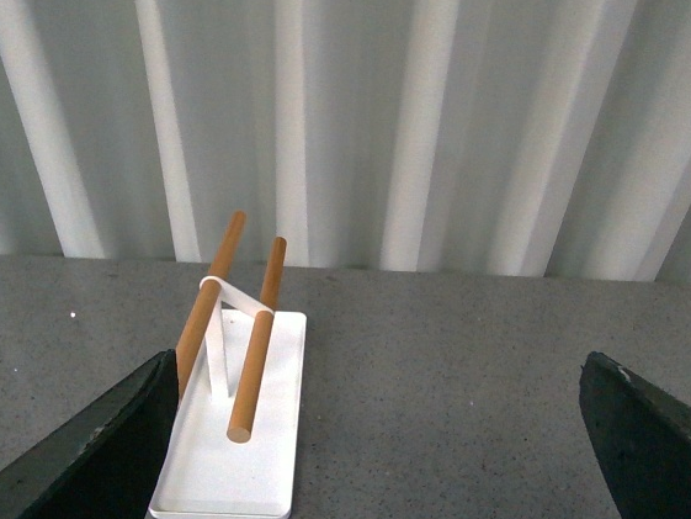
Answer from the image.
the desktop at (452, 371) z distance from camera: 516 mm
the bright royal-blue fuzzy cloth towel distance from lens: bright royal-blue fuzzy cloth towel not visible
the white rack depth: 432 mm
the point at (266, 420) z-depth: 443 mm
